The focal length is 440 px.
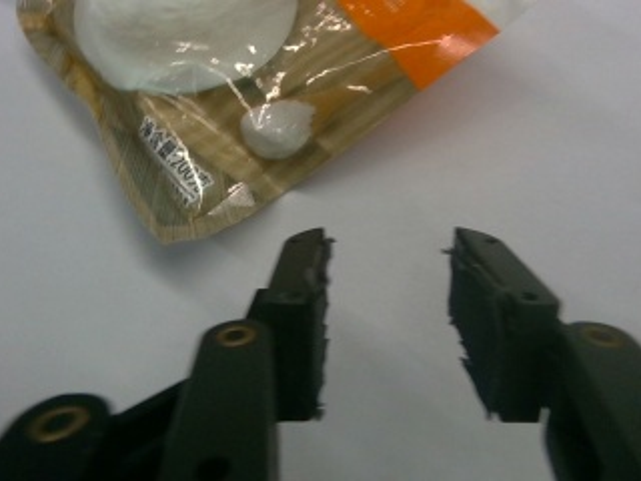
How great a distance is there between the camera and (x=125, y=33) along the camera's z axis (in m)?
0.162

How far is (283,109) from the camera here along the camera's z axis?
0.518ft

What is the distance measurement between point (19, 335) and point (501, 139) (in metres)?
0.198

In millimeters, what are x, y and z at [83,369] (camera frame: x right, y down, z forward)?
(-76, 42, 145)

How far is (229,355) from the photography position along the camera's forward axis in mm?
67

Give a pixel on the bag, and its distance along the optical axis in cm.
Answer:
[231,91], 16.0 cm

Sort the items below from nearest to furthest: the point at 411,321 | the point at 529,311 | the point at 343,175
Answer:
the point at 529,311, the point at 411,321, the point at 343,175

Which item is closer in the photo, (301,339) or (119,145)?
(301,339)

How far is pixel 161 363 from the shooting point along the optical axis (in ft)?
0.480

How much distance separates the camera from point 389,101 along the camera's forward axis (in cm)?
15.6

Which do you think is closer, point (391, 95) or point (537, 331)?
point (537, 331)

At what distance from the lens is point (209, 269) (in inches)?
6.31

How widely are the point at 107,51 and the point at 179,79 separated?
28 mm

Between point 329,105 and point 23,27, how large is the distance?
143mm

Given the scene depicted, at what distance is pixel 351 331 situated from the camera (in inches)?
5.94

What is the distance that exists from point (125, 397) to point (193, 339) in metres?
0.026

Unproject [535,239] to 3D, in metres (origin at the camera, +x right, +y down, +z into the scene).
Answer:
(0.085, 0.000, 0.166)

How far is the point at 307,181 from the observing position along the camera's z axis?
0.176 meters
